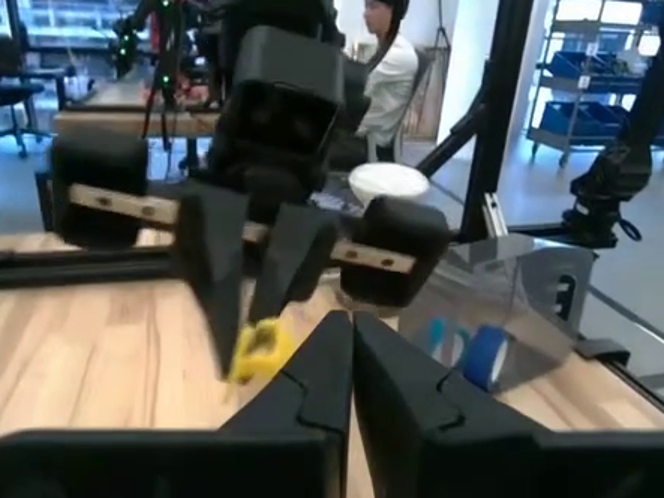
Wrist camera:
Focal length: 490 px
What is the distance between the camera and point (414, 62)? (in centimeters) It's roughly 224.4 centimeters from the lens.
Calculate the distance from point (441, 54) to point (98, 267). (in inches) Roughly 174.6 inches.
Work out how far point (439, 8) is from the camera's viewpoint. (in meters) Estimated at 4.320 meters.
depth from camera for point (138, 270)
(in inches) 25.7 inches.
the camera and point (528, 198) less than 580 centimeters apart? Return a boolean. true
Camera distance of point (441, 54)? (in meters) The depth is 4.480 meters.
